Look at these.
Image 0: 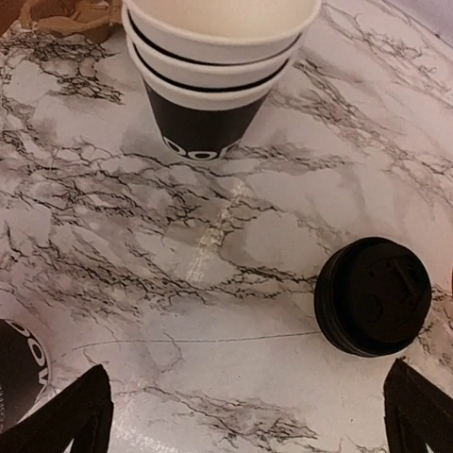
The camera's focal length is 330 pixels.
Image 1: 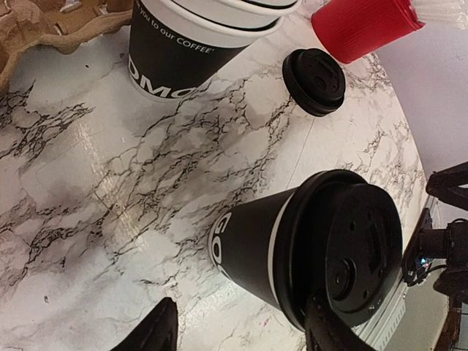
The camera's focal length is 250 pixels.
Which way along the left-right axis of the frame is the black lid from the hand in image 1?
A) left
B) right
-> B
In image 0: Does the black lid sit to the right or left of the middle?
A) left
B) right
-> B
